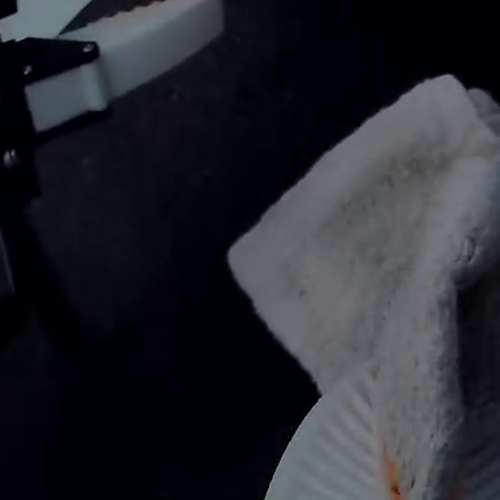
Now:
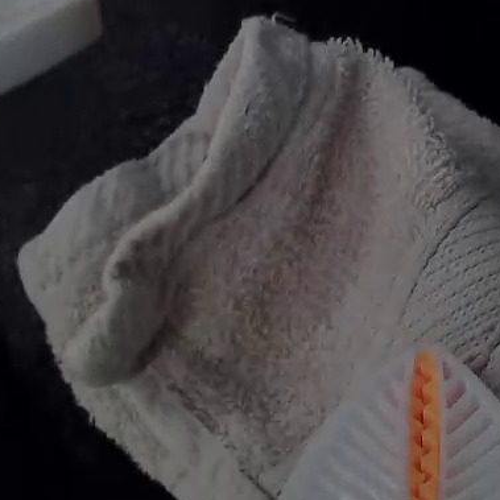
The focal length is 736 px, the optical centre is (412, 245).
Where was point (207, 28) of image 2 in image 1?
[265, 19]
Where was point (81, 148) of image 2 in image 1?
[141, 126]
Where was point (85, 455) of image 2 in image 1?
[172, 418]
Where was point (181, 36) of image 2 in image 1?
[238, 24]
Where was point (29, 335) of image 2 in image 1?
[102, 306]
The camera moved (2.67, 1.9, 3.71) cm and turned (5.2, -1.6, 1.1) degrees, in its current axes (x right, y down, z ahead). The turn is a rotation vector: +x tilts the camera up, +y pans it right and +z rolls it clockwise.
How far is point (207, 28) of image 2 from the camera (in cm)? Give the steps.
Match in image 1: (265, 19)
Lens distortion: too large to triangulate
Depth by eye ≈ 28.6 cm
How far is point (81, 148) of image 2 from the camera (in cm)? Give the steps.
Match in image 1: (141, 126)
Lens distortion: too large to triangulate
Depth by eye ≈ 29.0 cm
